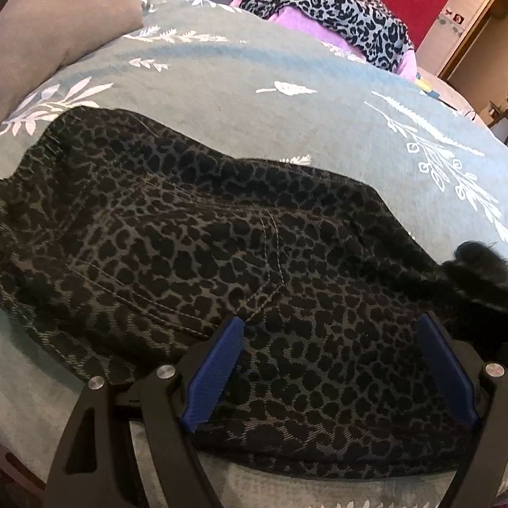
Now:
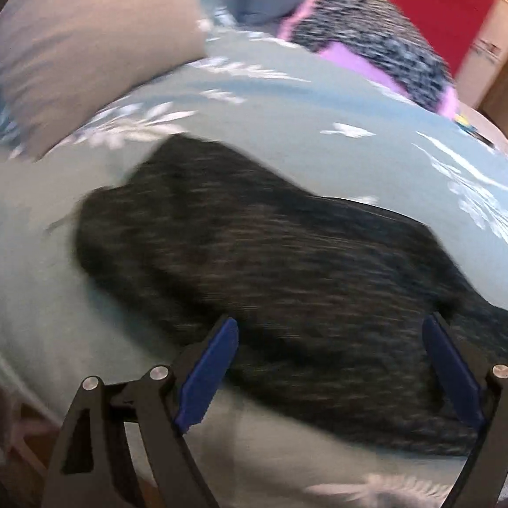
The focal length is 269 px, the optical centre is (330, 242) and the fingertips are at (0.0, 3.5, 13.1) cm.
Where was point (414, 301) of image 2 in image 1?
[355, 279]
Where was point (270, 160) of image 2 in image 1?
[189, 124]
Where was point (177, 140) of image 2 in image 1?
[73, 112]
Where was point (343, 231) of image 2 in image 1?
[261, 198]
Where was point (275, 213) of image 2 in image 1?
[176, 182]
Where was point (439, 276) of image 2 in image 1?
[385, 248]
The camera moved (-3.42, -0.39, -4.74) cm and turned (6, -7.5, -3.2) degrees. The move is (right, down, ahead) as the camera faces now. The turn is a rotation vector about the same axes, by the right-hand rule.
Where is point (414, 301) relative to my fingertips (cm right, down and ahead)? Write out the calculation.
Match in image 1: (355, 279)
Lens distortion: too large to triangulate
Estimated depth: about 22.9 cm
Right of the camera: about 7.5 cm
Down from the camera: about 5.3 cm
Offset = (right, down, depth) - fingertips = (7.5, 5.3, 22.9) - (0.0, 3.5, 13.1) = (7.5, 1.8, 9.8) cm
Between the fingers? no
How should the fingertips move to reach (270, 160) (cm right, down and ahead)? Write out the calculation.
Match in image 1: (189, 124)
Lens distortion: too large to triangulate
Estimated depth: about 29.4 cm
Right of the camera: about -6.8 cm
Down from the camera: about -9.5 cm
Offset = (right, down, depth) - fingertips = (-6.8, -9.5, 29.4) - (0.0, 3.5, 13.1) = (-6.8, -13.0, 16.3) cm
Between the fingers? no
